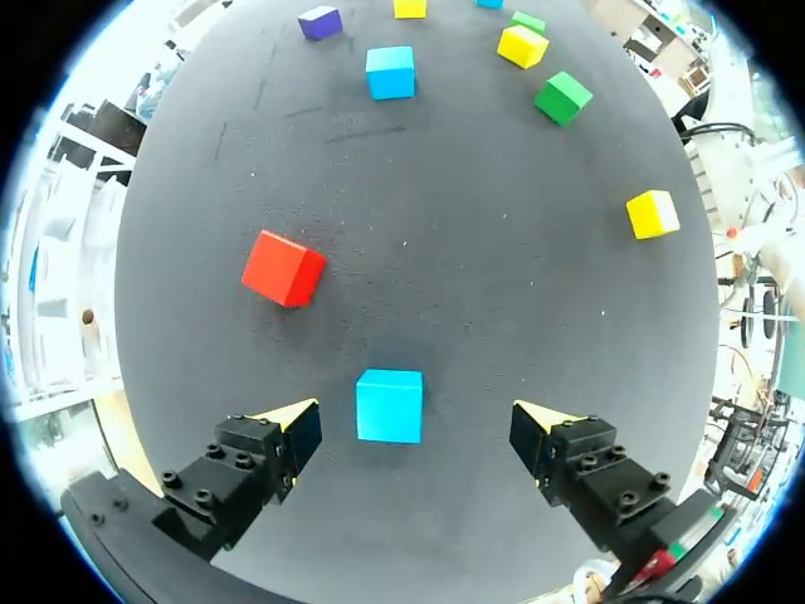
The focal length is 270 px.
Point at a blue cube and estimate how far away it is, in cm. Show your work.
Position in the image: (389, 407)
Endpoints: (356, 406), (423, 406)
Size in the image = 423 − 356 = 67 px
Actual size ≈ 3.1 cm
Depth = focal length × actual size ÷ size in the image = 270 × 3.1 ÷ 67 = 12.5 cm
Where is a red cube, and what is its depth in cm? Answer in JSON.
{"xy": [283, 269], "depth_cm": 11.6}
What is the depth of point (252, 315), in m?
0.144
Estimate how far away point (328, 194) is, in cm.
14.4
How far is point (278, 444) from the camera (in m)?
0.066
